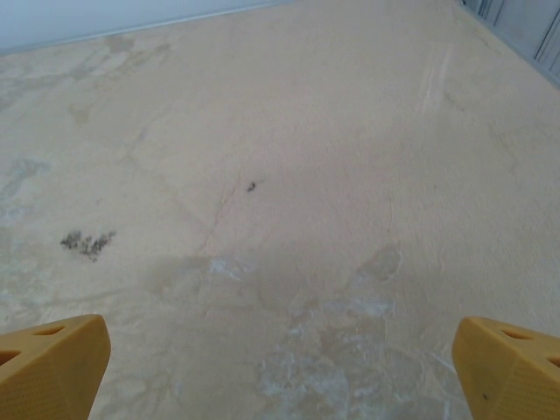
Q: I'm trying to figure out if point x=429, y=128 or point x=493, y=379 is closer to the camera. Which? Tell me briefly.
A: point x=493, y=379
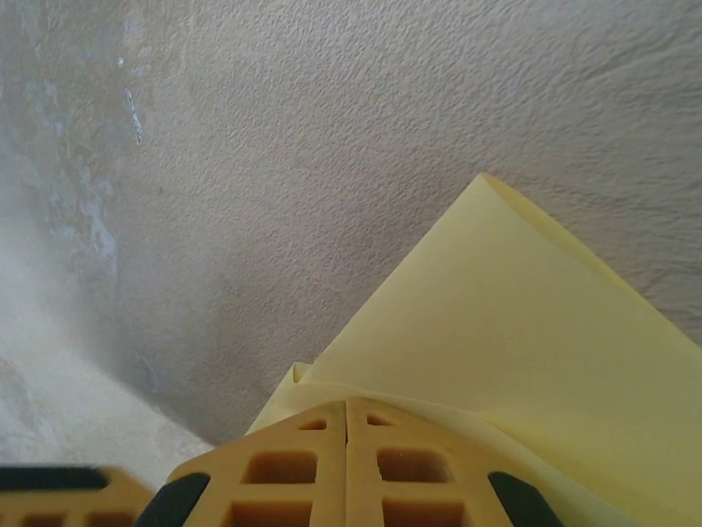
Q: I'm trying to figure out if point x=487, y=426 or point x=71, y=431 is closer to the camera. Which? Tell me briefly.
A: point x=487, y=426
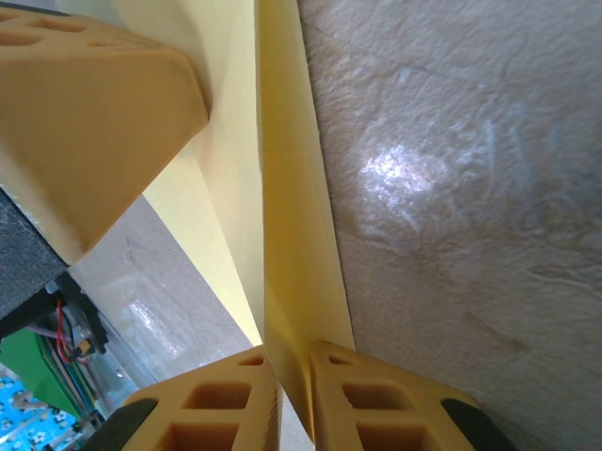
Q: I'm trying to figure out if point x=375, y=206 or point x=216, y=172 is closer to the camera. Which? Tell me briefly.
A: point x=375, y=206
